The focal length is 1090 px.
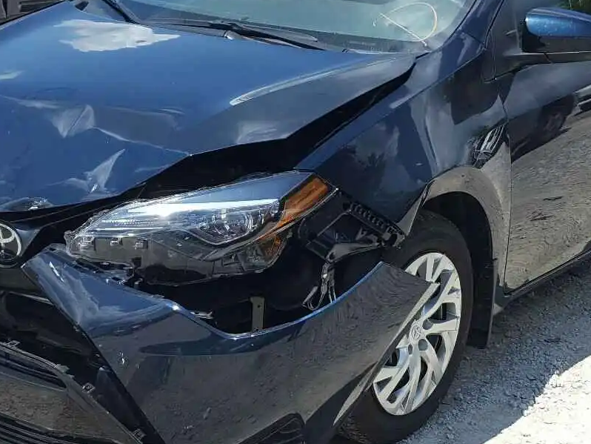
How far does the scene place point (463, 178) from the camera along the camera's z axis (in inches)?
129

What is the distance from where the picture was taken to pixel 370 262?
294 cm

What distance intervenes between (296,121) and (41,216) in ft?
2.31

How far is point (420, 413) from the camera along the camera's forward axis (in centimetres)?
343

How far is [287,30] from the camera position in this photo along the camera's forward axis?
3600mm

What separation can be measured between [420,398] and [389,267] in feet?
2.06

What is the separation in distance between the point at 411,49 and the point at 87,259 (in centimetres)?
130

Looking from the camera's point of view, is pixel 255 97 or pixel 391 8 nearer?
pixel 255 97

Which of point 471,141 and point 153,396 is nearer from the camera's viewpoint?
point 153,396

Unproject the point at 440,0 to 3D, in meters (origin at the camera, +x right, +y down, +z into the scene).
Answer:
(0.48, -0.74, 3.62)

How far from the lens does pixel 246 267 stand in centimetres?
269

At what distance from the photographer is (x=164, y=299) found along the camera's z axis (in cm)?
265

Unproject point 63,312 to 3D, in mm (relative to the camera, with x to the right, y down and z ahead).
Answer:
(-562, 218, 2661)

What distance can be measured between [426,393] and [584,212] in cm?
109

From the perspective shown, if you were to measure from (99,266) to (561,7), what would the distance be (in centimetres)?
204

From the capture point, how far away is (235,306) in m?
2.70

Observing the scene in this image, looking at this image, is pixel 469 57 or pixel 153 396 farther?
pixel 469 57

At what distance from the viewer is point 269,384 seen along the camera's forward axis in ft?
8.96

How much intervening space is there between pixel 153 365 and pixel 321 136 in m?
0.75

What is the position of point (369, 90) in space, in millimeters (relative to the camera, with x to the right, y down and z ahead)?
(211, -372, 3087)

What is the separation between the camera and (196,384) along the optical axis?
2656mm
